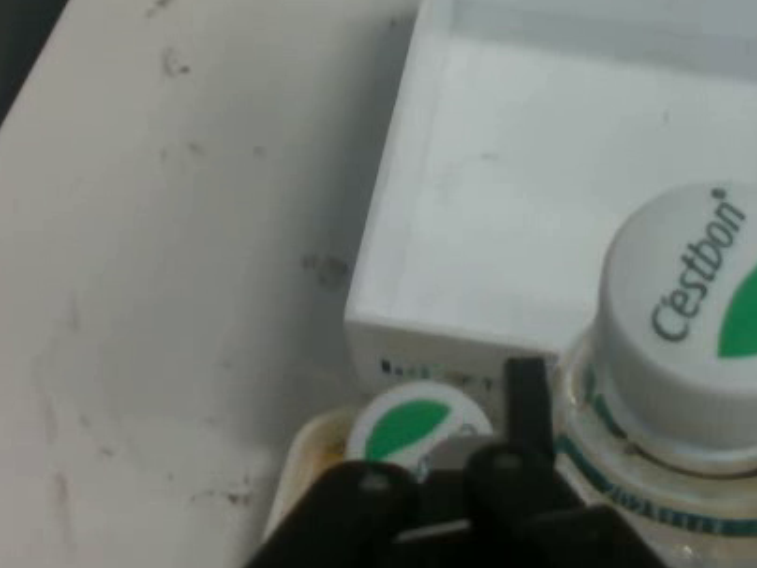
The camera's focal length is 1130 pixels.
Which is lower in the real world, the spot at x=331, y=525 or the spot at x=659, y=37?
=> The spot at x=659, y=37
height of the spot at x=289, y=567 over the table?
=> 305 mm
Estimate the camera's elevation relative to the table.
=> 424 mm
